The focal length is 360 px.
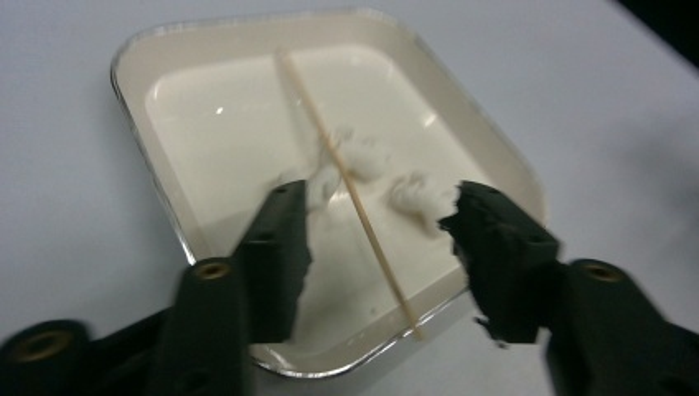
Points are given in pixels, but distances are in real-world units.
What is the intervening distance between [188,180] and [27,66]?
0.275ft

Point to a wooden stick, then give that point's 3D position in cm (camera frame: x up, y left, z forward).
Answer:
(347, 177), at (0.9, 0.1, 15.6)

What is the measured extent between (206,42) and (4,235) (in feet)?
0.345

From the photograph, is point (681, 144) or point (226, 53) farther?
point (681, 144)

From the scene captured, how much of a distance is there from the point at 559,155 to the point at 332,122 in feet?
0.470

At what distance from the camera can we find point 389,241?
148 millimetres

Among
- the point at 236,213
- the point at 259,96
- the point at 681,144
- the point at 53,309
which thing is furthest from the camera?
the point at 681,144

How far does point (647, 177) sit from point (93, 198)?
305 millimetres

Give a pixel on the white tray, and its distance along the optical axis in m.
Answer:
[157,63], 0.150 m

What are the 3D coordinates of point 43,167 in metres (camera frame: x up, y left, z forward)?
(0.011, 0.108, 0.126)

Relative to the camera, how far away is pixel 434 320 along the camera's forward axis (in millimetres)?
138

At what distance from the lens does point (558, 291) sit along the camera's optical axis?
0.071m

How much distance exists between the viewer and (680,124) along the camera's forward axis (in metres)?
0.284

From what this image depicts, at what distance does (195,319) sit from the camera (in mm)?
58

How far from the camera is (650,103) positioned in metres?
0.287

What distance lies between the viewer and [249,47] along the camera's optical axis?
17.4 cm

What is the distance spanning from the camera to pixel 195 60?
16.2cm

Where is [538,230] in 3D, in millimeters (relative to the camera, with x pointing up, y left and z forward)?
(-7, -40, 75)

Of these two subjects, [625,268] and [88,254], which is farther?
[625,268]
